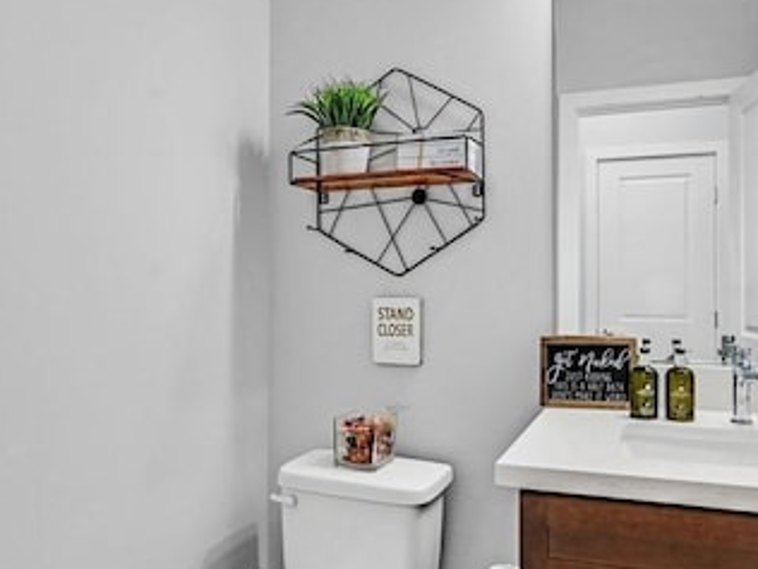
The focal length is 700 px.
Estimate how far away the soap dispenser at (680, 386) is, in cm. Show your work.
Edge pixels: (680, 339), (679, 422)
Physical size: about 18.4 cm
Size in the image = sqrt((680 - 679)^2 + (422 - 339)^2) = 83 px
Depth = focal length * physical size / size in the image = 700 * 18.4 / 83 = 155.2 cm
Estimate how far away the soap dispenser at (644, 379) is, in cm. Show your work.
Edge pixels: (644, 338), (644, 419)
Physical size: about 18.3 cm
Size in the image = 419 - 338 = 81 px
Depth = focal length * physical size / size in the image = 700 * 18.3 / 81 = 158.1 cm
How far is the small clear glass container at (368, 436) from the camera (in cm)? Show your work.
Edge pixels: (333, 440), (396, 440)
Physical size: about 15.8 cm
Size in the image = 396 - 333 = 63 px
Depth = focal length * physical size / size in the image = 700 * 15.8 / 63 = 175.6 cm
